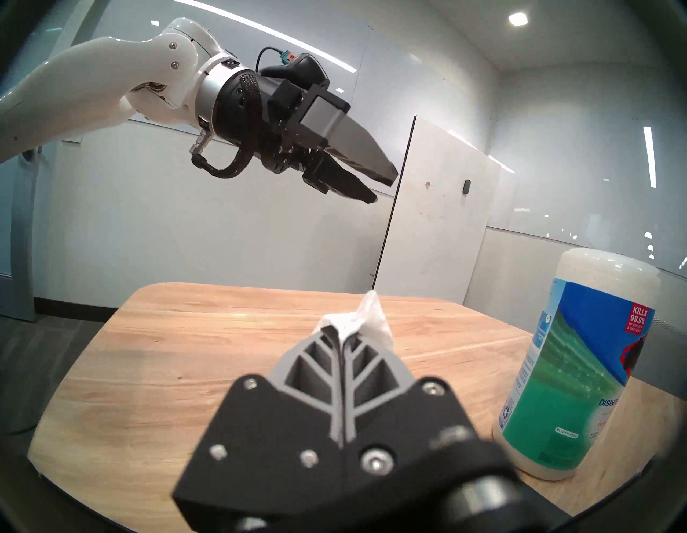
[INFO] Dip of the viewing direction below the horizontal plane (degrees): 9 deg
